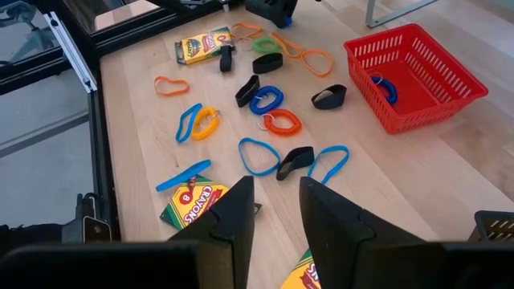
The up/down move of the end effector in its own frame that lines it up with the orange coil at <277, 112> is 40 millimetres down.
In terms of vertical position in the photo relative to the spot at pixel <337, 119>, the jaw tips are further down.
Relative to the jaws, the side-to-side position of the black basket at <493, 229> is 206 millimetres right.
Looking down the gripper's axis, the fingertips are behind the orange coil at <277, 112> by 289 millimetres.
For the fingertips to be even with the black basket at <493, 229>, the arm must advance 98 millimetres.
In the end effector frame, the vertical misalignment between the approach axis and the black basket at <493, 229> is 102 millimetres down.
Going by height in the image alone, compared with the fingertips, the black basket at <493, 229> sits lower.
